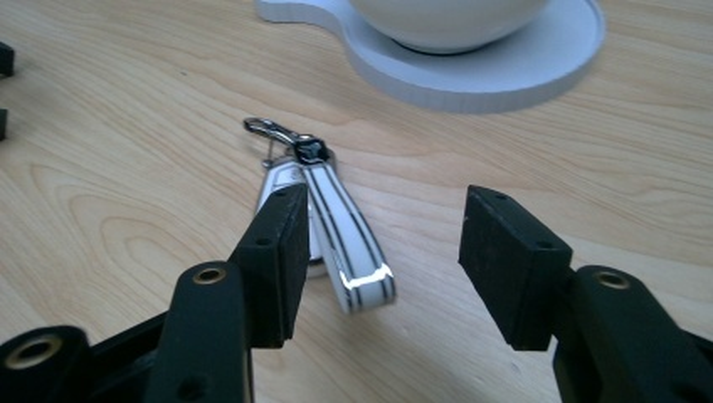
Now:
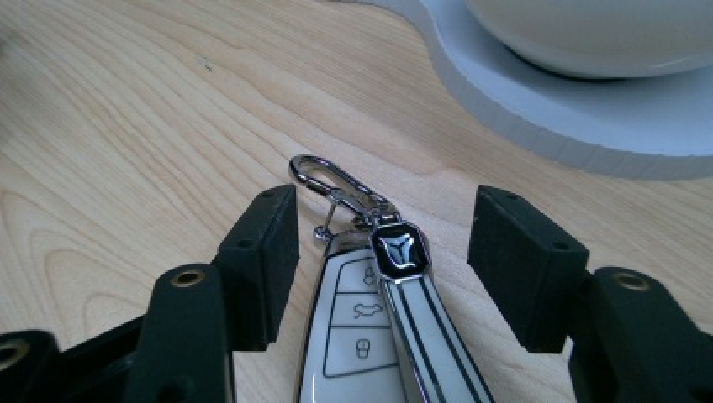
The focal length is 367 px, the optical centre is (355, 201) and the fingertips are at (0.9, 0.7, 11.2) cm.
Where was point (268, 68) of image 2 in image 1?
[228, 69]
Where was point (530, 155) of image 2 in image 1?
[410, 106]
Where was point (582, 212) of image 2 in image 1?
[442, 135]
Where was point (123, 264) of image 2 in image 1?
[127, 198]
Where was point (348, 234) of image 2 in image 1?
[282, 158]
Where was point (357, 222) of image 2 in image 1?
[287, 150]
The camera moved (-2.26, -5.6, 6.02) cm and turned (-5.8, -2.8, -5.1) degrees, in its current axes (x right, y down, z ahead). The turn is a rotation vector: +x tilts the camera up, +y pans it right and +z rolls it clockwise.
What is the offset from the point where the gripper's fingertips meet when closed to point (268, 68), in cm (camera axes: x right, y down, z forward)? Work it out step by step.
In image 1: (228, 69)
Lens distortion: small
Corrected for the turn = (228, 69) rotated by (5.8, 2.8, 5.1) degrees = (257, 17)
Parallax in y = 17 - 68 = -51 px
Pixels from centre = 17 - 201 = -184 px
Depth = (focal length × move down - pixels from centre × move ahead) / parallax = (367 × (-5.6) - (-184) × 6.02) / (-51) = (-2055.2 - (-1107.68)) / (-51) = -947.52 / (-51) = 18.6 cm
Right of the camera = (x - centre x) × depth / focal length = (268 - 355) × 18.6 / 367 = -4.4 cm
Down from the camera = (y - centre y) × depth / focal length = (68 - 201) × 18.6 / 367 = -6.7 cm
From the fingertips = (right, down, depth) - fingertips = (-4.4, -6.7, 18.6) - (0.9, 0.7, 11.2) = (-5.3, -7.4, 7.4) cm
If I closed now, would that point be between the fingertips? no
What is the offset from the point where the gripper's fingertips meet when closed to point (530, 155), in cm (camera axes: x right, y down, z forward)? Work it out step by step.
In image 1: (410, 106)
Lens distortion: small
Corrected for the turn = (410, 106) rotated by (5.8, 2.8, 5.1) degrees = (441, 70)
Parallax in x = 441 - 530 = -89 px
Pixels from centre = 441 - 355 = 86 px
Depth = (focal length × move right - pixels from centre × move ahead) / parallax = (367 × (-2.26) - 86 × 6.02) / (-89) = (-829.42 - 517.72) / (-89) = -1347.14 / (-89) = 15.1 cm
Right of the camera = (x - centre x) × depth / focal length = (530 - 355) × 15.1 / 367 = 7.2 cm
Down from the camera = (y - centre y) × depth / focal length = (155 - 201) × 15.1 / 367 = -1.9 cm
From the fingertips = (right, down, depth) - fingertips = (7.2, -1.9, 15.1) - (0.9, 0.7, 11.2) = (6.3, -2.6, 3.9) cm
If I closed now, would that point be between the fingertips? no
